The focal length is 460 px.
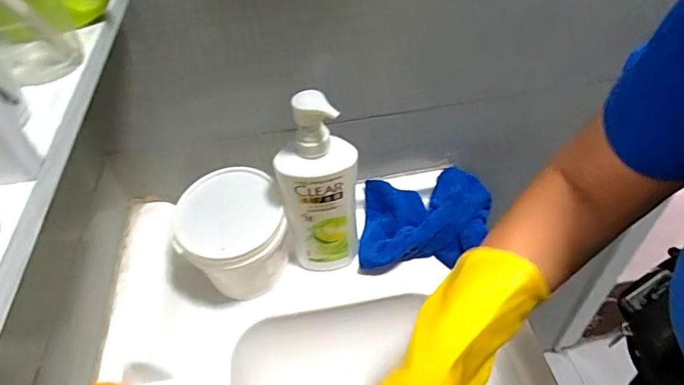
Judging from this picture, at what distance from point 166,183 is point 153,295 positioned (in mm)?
148

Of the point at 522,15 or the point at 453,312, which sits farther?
the point at 522,15

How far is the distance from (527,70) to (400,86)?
0.516 ft

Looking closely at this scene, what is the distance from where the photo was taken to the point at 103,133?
0.528 m

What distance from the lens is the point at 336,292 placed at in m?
0.583

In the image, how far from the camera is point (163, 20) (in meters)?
0.452

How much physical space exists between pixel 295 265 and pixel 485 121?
0.316 m

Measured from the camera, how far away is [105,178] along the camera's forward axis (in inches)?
22.37

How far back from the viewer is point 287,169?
47.2 cm

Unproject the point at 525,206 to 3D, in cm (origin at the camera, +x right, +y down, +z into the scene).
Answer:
(14.6, 1.1, 37.2)

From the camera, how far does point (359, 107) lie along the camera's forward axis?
571 millimetres

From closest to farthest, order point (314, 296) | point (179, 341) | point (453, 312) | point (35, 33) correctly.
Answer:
1. point (35, 33)
2. point (453, 312)
3. point (179, 341)
4. point (314, 296)

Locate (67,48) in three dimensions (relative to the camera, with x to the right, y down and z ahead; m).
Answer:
(-0.188, -0.098, 0.301)

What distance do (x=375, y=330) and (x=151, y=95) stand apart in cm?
39.6

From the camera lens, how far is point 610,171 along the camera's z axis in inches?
13.35

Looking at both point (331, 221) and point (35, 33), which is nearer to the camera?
point (35, 33)

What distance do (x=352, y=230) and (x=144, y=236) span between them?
269 millimetres

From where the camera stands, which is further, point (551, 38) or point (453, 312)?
point (551, 38)

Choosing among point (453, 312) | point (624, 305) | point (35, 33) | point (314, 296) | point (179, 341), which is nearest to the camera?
point (35, 33)

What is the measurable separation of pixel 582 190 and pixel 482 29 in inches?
9.32

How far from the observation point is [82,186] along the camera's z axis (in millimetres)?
555

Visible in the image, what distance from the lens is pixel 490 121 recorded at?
2.011ft

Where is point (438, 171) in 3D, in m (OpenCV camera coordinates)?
(0.138, -0.031, 0.666)
